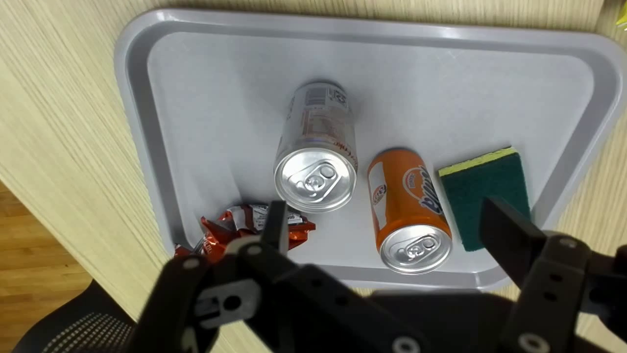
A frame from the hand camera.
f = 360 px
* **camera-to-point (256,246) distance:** 11.7 centimeters
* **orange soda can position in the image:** (399,191)
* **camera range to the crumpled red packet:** 33.1 centimeters
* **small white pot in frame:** false
